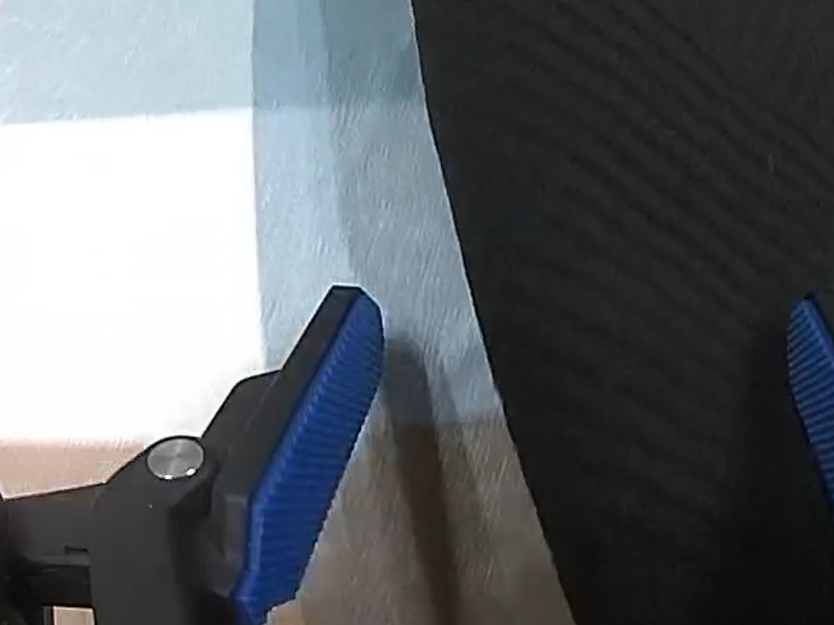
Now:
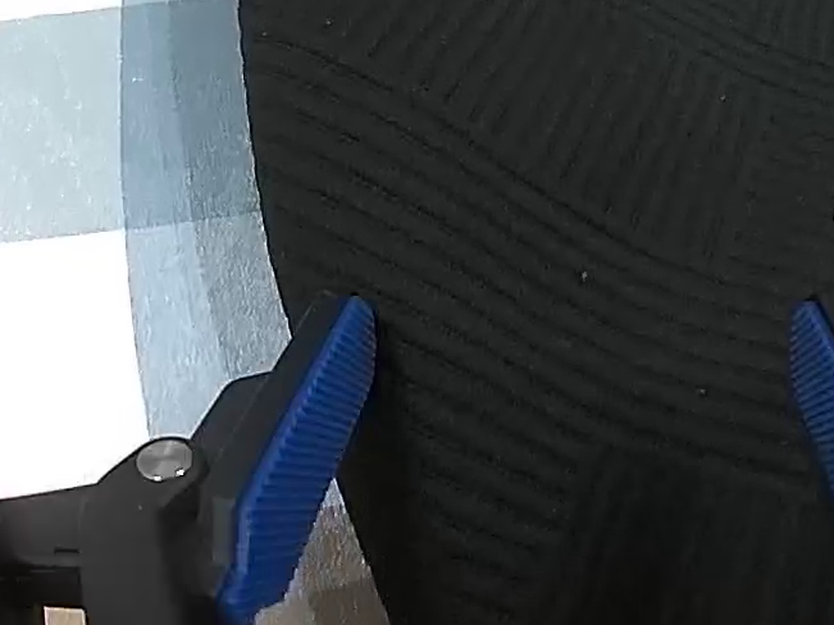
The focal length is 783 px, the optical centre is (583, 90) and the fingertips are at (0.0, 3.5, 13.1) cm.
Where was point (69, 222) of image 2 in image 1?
[190, 101]
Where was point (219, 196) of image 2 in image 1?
[360, 83]
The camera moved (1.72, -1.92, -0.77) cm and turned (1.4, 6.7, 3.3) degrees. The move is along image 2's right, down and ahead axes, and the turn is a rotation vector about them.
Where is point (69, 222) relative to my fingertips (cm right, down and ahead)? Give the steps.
Match in image 1: (190, 101)
Lens distortion: too large to triangulate
Estimated depth ≈ 15.3 cm
Right of the camera ≈ -12.1 cm
Down from the camera ≈ 3.1 cm
Offset = (right, down, depth) - fingertips = (-12.1, 3.1, 15.3) - (0.0, 3.5, 13.1) = (-12.1, -0.4, 2.2) cm
Between the fingers? no
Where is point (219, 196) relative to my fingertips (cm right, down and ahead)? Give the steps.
Match in image 1: (360, 83)
Lens distortion: too large to triangulate
Estimated depth ≈ 17.1 cm
Right of the camera ≈ -8.7 cm
Down from the camera ≈ 2.5 cm
Offset = (right, down, depth) - fingertips = (-8.7, 2.5, 17.1) - (0.0, 3.5, 13.1) = (-8.7, -1.0, 4.0) cm
Between the fingers? no
